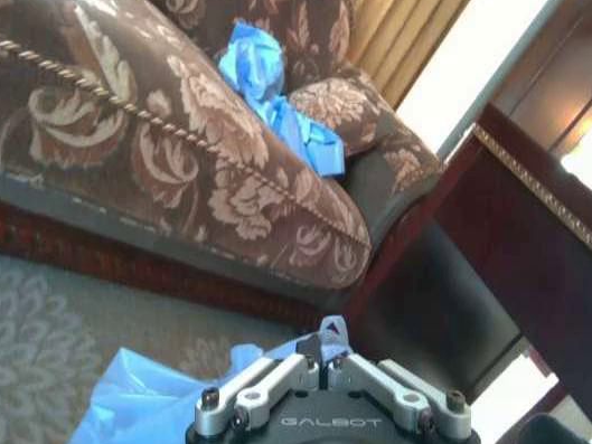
Relative to the spot at pixel x=31, y=116, how far back does the spot at pixel x=382, y=81 sit, in cm? Number only. Answer: 253.6
Which is the closer of the two, the spot at pixel x=586, y=413 or the spot at pixel x=448, y=126? Answer: spot at pixel x=586, y=413
depth of the spot at pixel x=215, y=24
In cm, please. Number only. Answer: 119.4
Could you estimate how far the spot at pixel x=406, y=101 is from the camera, in cm? Number only. Answer: 278.5
The spot at pixel x=406, y=101 and the spot at pixel x=382, y=81: distance, in cm? Number only. Answer: 38.7
